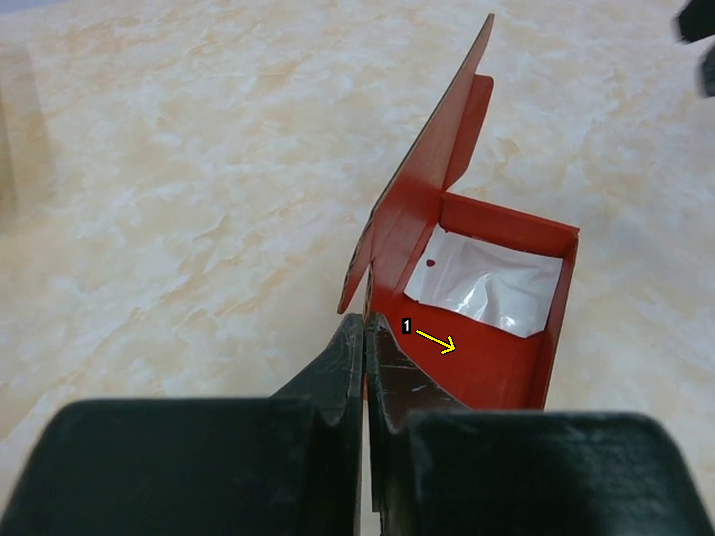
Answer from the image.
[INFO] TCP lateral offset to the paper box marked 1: Right by 2 inches
